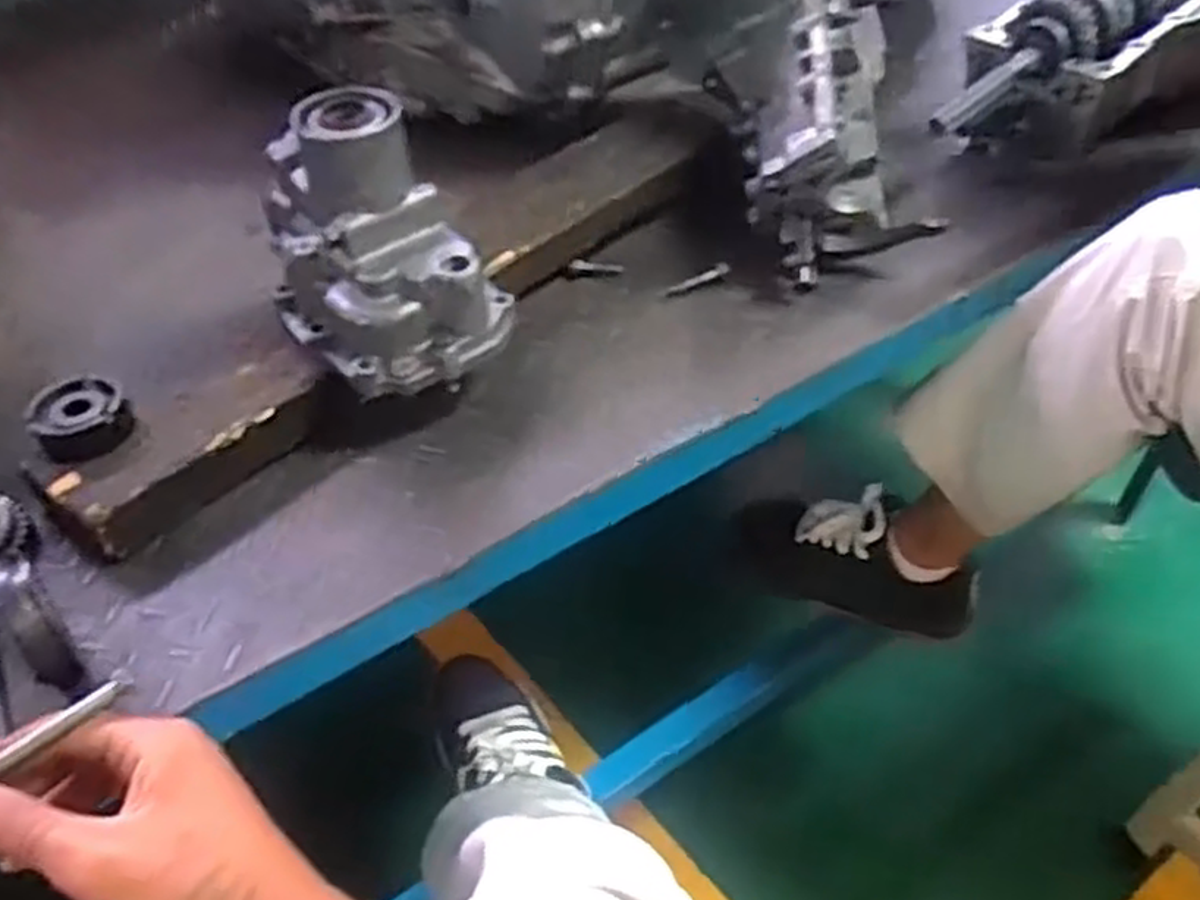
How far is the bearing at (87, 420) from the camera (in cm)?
64.0
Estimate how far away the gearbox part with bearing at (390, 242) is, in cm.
65.3
